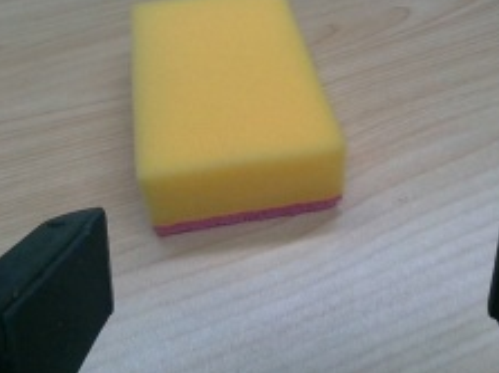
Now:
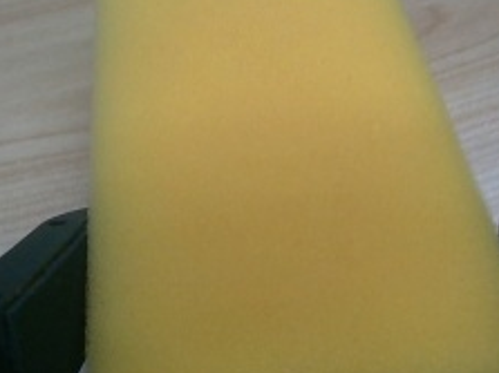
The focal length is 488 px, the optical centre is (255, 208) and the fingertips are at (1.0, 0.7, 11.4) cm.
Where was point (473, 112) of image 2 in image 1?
[352, 74]
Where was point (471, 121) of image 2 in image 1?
[350, 78]
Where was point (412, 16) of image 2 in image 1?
[318, 30]
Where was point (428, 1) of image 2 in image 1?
[328, 21]
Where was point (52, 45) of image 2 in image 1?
[102, 57]
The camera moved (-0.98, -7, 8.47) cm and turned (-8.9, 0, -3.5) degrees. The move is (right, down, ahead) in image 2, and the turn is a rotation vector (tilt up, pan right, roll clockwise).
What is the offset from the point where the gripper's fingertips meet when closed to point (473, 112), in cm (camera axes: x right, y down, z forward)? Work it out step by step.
Match in image 1: (352, 74)
Lens distortion: small
Without the rotation = (352, 74) rotated by (8.9, 0, 3.5) degrees = (368, -5)
Disparity in y = -5 - 112 = -117 px
Pixels from centre = -5 - 208 = -213 px
Depth = (focal length · move down - pixels from centre · move ahead) / disparity = (488 · (-7) - (-213) · 8.47) / (-117) = (-3416 - (-1804.11)) / (-117) = -1611.89 / (-117) = 13.8 cm
Right of the camera = (x - centre x) · depth / focal length = (473 - 255) · 13.8 / 488 = 6.2 cm
Down from the camera = (y - centre y) · depth / focal length = (112 - 208) · 13.8 / 488 = -2.7 cm
Offset = (right, down, depth) - fingertips = (6.2, -2.7, 13.8) - (1.0, 0.7, 11.4) = (5.2, -3.4, 2.4) cm
Between the fingers? no
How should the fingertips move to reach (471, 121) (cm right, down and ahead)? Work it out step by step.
Match in image 1: (350, 78)
Lens distortion: small
Without the rotation = (350, 78) rotated by (8.9, 0, 3.5) degrees = (366, -1)
Disparity in y = -1 - 121 = -122 px
Pixels from centre = -1 - 208 = -209 px
Depth = (focal length · move down - pixels from centre · move ahead) / disparity = (488 · (-7) - (-209) · 8.47) / (-122) = (-3416 - (-1770.23)) / (-122) = -1645.77 / (-122) = 13.5 cm
Right of the camera = (x - centre x) · depth / focal length = (471 - 255) · 13.5 / 488 = 6.0 cm
Down from the camera = (y - centre y) · depth / focal length = (121 - 208) · 13.5 / 488 = -2.4 cm
Offset = (right, down, depth) - fingertips = (6.0, -2.4, 13.5) - (1.0, 0.7, 11.4) = (5.0, -3.1, 2.1) cm
Between the fingers? no
